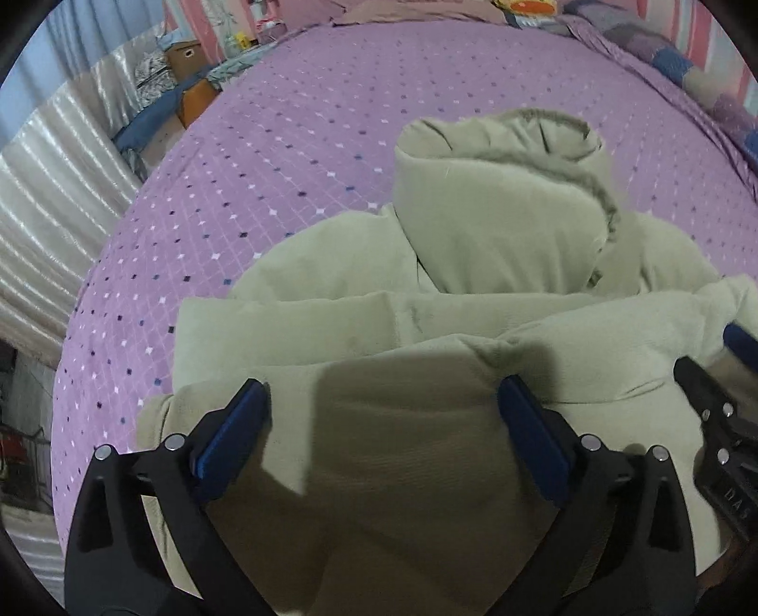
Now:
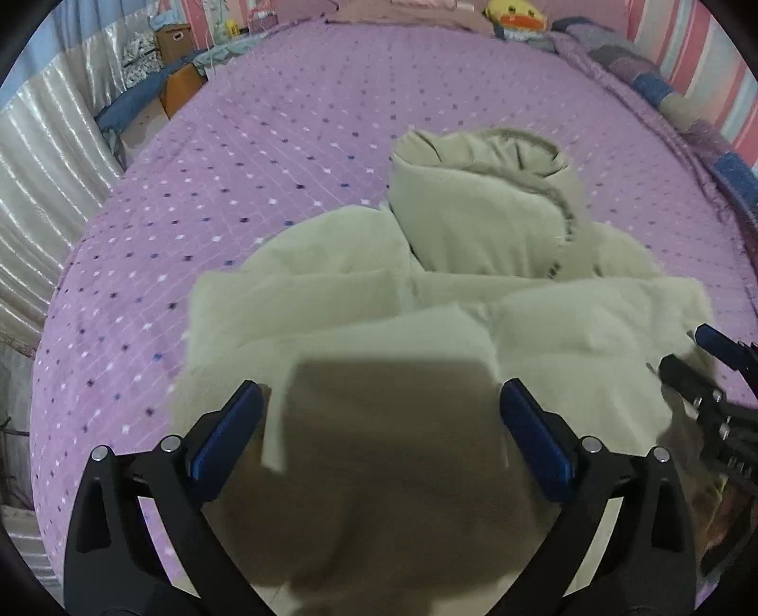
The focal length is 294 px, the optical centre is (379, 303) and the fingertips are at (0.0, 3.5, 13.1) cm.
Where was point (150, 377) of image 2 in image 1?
[151, 403]
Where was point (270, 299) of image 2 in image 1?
[251, 328]
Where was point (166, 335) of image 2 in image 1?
[167, 359]
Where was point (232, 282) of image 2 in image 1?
[213, 311]
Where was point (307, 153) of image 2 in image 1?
[310, 157]
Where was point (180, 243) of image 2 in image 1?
[181, 262]
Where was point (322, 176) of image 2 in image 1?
[326, 181]
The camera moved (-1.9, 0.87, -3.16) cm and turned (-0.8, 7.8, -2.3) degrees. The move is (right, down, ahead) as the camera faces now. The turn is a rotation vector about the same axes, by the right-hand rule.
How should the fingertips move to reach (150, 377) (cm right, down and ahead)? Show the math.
Match in image 1: (151, 403)
Lens distortion: too large to triangulate
Estimated depth ≈ 18.4 cm
Right of the camera ≈ -19.2 cm
Down from the camera ≈ 6.3 cm
Offset = (right, down, depth) - fingertips = (-19.2, 6.3, 18.4) - (0.0, 3.5, 13.1) = (-19.2, 2.8, 5.3) cm
Would closing now pinch that exact spot? no
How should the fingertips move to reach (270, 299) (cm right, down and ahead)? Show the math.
Match in image 1: (251, 328)
Lens distortion: small
With the camera's turn undone = (251, 328) rotated by (0.8, -7.8, 2.3) degrees = (199, 319)
Shift in x = 199 - 270 = -71 px
Pixels from centre = 199 - 379 = -180 px
Depth = (focal length · move right - pixels from centre · move ahead) / shift = (294 · (-1.9) - (-180) · (-3.16)) / (-71) = (-558.6 - 568.8) / (-71) = -1127.4 / (-71) = 15.9 cm
Right of the camera ≈ -6.2 cm
Down from the camera ≈ -0.2 cm
Offset = (right, down, depth) - fingertips = (-6.2, -0.2, 15.9) - (0.0, 3.5, 13.1) = (-6.2, -3.7, 2.8) cm
Would closing now pinch that exact spot? no
